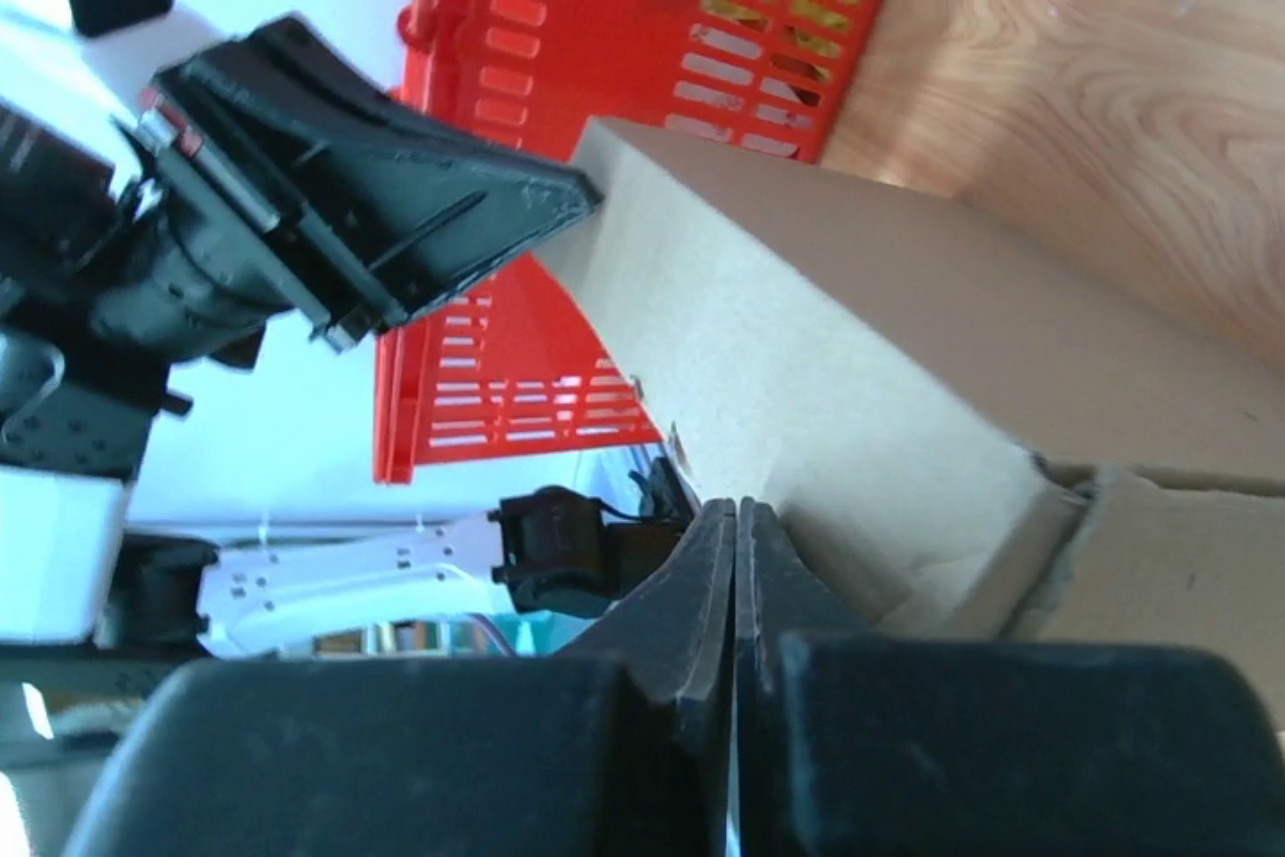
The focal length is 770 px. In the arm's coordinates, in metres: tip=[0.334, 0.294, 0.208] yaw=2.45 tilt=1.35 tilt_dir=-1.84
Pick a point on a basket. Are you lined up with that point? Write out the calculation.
Basket: at (720, 70)
Spot straight below the gripper: (1267, 542)
Gap right in the image ≈ -0.193 m
Gap up in the image ≈ 0.264 m
Image right, in the arm's axes = (cos(yaw), sin(yaw)) = (cos(2.45), sin(2.45)) = (-0.770, 0.638)
Image up, in the arm's axes = (-sin(yaw), cos(yaw)) = (-0.638, -0.770)
Move = gap right × image right + gap up × image up = -0.193 × (-0.770, 0.638) + 0.264 × (-0.638, -0.770) = (-0.020, -0.326) m
Goal = tip + move = (0.334, 0.294) + (-0.020, -0.326) = (0.314, -0.032) m
Distance to move = √((-0.020)² + (-0.326)²) = 0.327 m
Lined up (within 0.02 m)? 0.327 ≥ 0.02, so no
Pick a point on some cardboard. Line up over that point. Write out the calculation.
Cardboard: at (998, 438)
Spot straight below the gripper: (1267, 542)
Gap right in the image ≈ 0.064 m (measured in the arm's xy plane; from this camera angle, the point appears left of the landing spot)
Gap up in the image ≈ 0.005 m
Image right, in the arm's axes = (cos(yaw), sin(yaw)) = (cos(2.45), sin(2.45)) = (-0.770, 0.638)
Image up, in the arm's axes = (-sin(yaw), cos(yaw)) = (-0.638, -0.770)
Move = gap right × image right + gap up × image up = 0.064 × (-0.770, 0.638) + 0.005 × (-0.638, -0.770) = (-0.052, 0.037) m
Goal = tip + move = (0.334, 0.294) + (-0.052, 0.037) = (0.282, 0.331) m
Distance to move = √((-0.052)² + 0.037²) = 0.064 m
Lined up before the move (within 0.02 m)? 0.064 ≥ 0.02, so no
